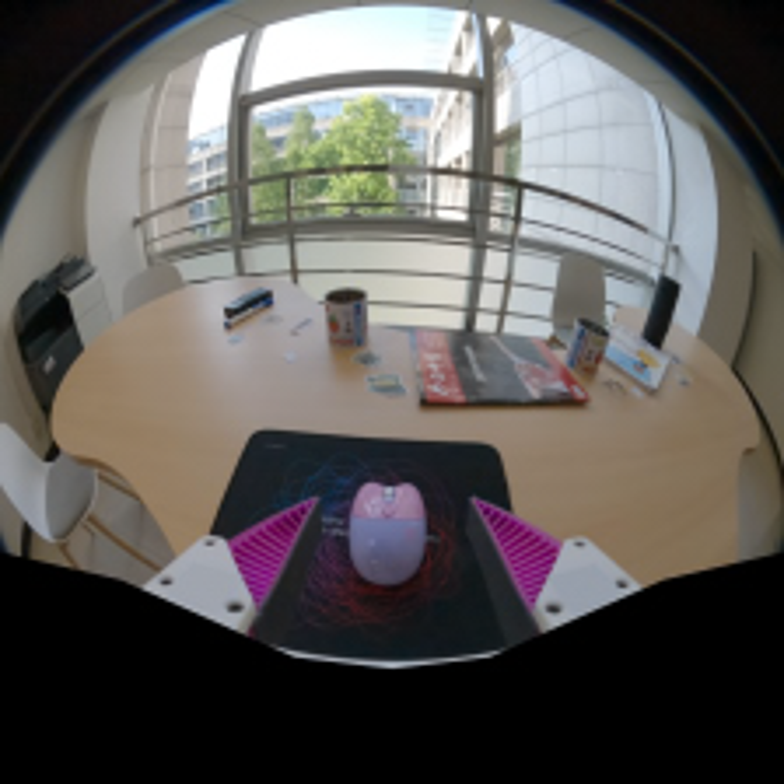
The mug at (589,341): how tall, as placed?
0.083 meters.
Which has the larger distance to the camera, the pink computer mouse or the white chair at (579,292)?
The white chair.
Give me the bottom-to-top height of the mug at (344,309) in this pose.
0.081 meters.
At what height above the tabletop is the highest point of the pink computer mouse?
0.044 meters.
